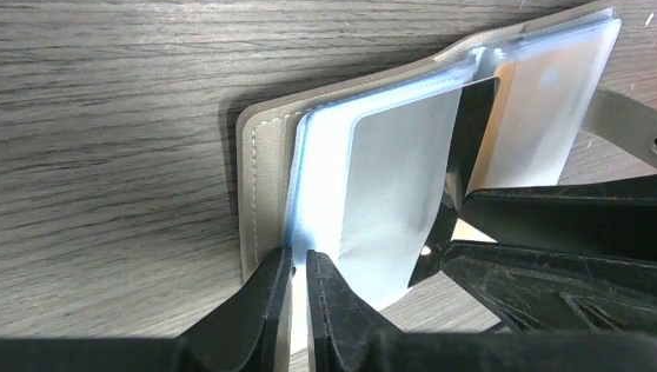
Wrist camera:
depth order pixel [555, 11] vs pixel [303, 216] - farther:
pixel [555, 11]
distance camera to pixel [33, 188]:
0.096 m
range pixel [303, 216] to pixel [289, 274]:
0.016 m
